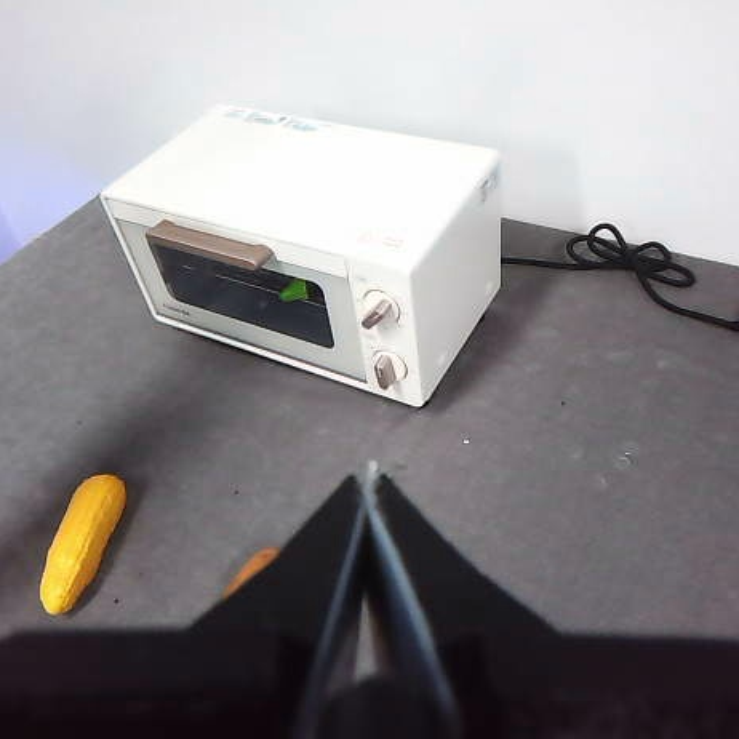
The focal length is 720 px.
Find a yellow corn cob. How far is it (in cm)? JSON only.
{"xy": [91, 515], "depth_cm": 65.4}
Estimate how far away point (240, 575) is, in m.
0.598
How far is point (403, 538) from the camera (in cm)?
10.2
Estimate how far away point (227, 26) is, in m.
0.953
